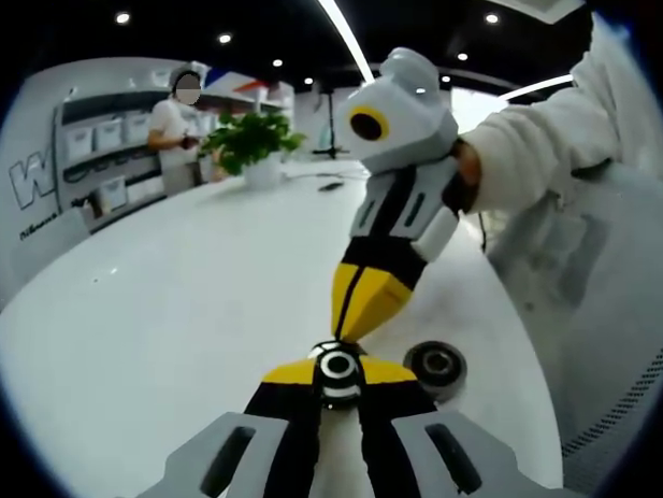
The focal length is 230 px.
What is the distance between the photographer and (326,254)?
0.290 meters

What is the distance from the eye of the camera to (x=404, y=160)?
0.483 feet

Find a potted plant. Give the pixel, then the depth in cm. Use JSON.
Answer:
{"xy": [248, 141], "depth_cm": 65.8}

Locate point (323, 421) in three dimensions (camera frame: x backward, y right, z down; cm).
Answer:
(-10.2, -0.5, 9.7)

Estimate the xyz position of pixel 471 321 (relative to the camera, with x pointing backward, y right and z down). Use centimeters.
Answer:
(-16.4, 12.1, 6.2)

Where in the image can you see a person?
[178, 125]

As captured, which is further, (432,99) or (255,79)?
(255,79)

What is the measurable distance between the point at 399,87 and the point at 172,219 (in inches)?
24.55

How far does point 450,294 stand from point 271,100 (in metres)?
4.467

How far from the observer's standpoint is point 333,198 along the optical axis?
0.558 metres

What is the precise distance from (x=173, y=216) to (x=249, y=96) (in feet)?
10.849

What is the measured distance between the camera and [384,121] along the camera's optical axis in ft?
0.405

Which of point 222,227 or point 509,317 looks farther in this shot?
point 222,227

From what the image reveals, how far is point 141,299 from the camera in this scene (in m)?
0.201

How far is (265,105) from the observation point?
3.216 meters

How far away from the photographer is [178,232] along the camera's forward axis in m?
0.408

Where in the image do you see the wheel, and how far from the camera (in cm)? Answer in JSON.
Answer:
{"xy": [337, 367], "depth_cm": 11.9}

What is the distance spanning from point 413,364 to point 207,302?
0.637ft

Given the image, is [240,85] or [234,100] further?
[240,85]

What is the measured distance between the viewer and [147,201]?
5.581 feet
